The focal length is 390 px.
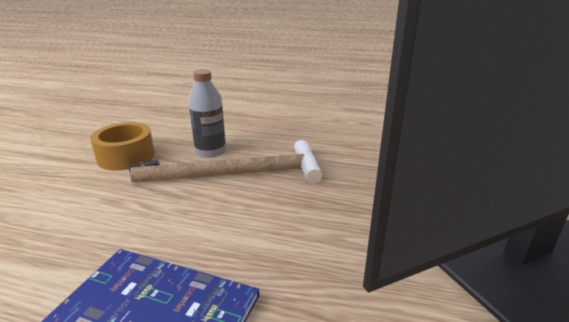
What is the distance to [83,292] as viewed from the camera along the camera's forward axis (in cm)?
42.6

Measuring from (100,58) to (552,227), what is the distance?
139.4 centimetres

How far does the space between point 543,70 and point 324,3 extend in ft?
8.201

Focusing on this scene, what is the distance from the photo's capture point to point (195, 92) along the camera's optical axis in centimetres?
67.1

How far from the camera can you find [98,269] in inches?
17.94

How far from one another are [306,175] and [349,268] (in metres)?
0.198

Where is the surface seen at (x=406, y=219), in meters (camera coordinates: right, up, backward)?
(0.097, -0.047, -0.311)

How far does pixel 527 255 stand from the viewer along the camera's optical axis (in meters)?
0.455

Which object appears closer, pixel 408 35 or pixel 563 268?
pixel 408 35

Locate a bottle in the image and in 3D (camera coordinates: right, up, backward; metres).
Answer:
[207, 116], at (-0.135, 0.078, -0.681)

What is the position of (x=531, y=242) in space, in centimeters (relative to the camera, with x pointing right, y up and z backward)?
(28.2, -9.3, -44.4)

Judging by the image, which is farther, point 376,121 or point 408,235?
point 376,121

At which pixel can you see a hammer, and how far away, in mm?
[233, 166], 652 mm

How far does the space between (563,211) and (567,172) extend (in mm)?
60

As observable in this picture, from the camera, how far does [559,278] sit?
0.442 meters

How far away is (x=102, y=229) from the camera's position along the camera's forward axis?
1.768ft

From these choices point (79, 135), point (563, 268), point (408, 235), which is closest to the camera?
point (408, 235)

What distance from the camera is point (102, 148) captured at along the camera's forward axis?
0.662 metres

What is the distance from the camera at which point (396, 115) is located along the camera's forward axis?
257mm
